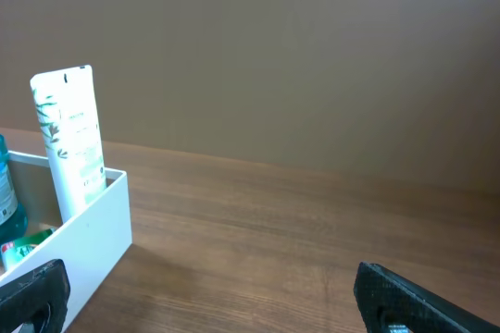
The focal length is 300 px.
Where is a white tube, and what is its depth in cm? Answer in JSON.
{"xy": [62, 89], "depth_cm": 25.6}
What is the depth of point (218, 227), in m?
0.419
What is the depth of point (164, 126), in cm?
63.3
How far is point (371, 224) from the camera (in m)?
0.447
